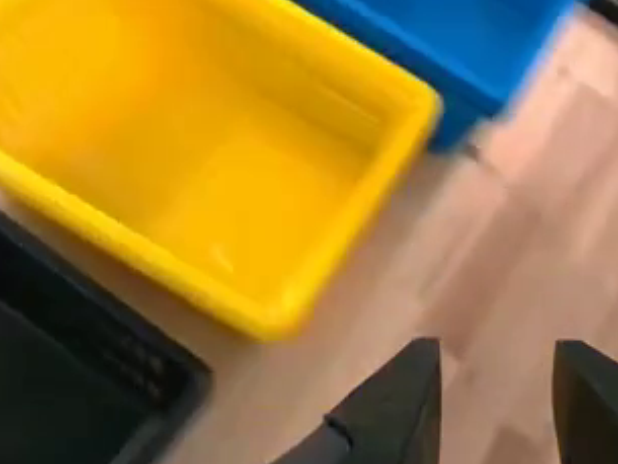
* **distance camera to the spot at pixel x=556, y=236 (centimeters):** 49.4
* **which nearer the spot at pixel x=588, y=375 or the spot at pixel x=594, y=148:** spot at pixel x=588, y=375
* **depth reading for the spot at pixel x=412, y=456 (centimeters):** 6.7
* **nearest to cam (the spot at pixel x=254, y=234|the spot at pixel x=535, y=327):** spot at pixel x=254, y=234
